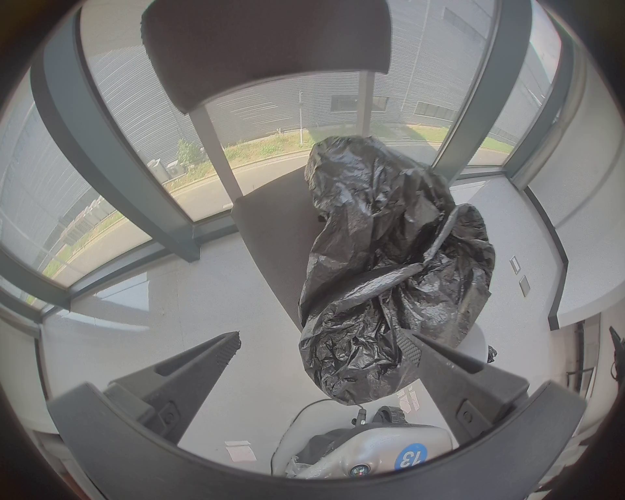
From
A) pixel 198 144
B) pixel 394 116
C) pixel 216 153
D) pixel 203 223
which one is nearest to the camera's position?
pixel 216 153

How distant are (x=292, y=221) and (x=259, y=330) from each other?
48.8 cm

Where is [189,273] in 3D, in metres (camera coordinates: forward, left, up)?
(0.649, 0.547, -0.102)

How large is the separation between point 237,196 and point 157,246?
0.694 meters

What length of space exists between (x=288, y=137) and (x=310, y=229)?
444mm

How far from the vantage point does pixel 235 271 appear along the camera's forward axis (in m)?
0.665

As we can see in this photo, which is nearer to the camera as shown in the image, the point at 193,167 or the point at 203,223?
the point at 193,167

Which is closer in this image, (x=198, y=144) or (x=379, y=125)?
(x=198, y=144)

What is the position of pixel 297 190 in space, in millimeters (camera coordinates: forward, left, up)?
(291, 26, 108)

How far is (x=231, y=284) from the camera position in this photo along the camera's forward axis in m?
0.640

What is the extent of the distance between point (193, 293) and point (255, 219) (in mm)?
587

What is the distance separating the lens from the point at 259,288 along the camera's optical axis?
2.097 ft

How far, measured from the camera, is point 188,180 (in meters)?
0.518

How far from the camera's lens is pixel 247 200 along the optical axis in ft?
0.929

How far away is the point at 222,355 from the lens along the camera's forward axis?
0.239 ft

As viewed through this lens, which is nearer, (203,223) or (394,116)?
(394,116)

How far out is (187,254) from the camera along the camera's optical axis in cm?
61.5

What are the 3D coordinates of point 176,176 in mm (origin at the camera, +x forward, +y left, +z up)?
(477, 494, 269)

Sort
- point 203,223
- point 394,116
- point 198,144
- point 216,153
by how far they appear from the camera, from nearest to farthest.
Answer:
point 216,153, point 198,144, point 394,116, point 203,223

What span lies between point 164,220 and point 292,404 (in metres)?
0.785

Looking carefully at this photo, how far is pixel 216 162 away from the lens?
0.221 metres

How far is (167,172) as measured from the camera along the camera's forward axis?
17.55 inches

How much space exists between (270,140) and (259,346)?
0.719 metres
